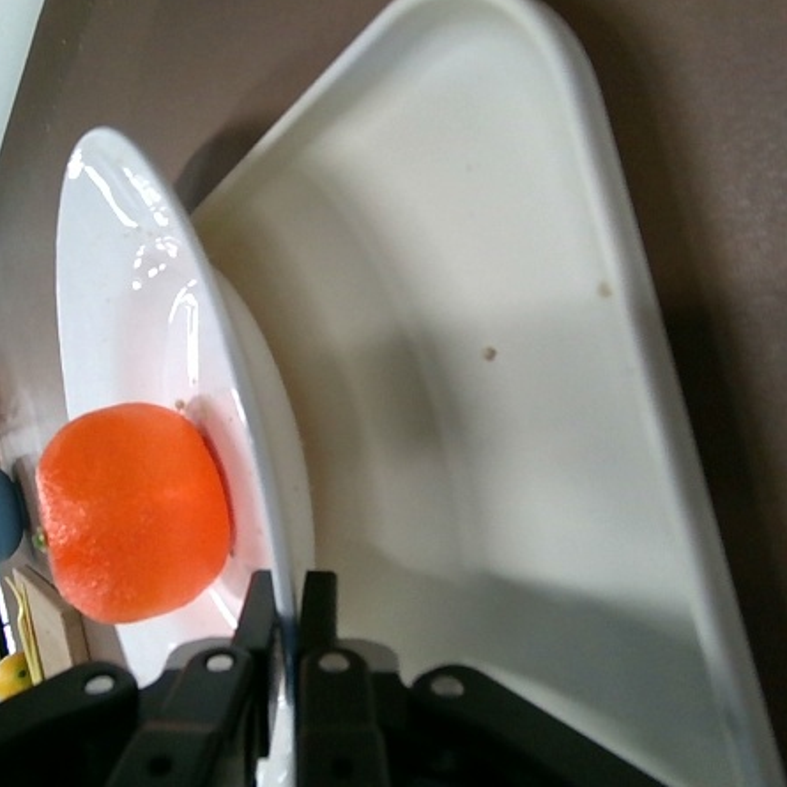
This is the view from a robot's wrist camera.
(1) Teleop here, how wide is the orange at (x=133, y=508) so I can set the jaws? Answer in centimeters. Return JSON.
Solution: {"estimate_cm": 5.2}
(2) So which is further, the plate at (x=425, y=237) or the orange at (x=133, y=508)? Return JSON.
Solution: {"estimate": "orange"}
